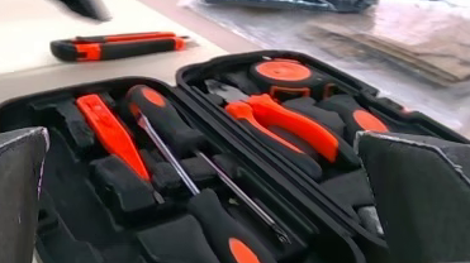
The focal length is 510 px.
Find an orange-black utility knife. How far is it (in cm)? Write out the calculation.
Pixel: (119, 48)
Opposite edges: (53, 51), (185, 42)
Span in pixels = sqrt((185 - 53)^2 + (51 - 42)^2) = 132 px
Actual span: about 14.4 cm
Depth = focal length * actual span / span in pixels = 510 * 14.4 / 132 = 55.6 cm
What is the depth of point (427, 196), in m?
0.08
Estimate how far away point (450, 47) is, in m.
0.53
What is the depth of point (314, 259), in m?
0.27
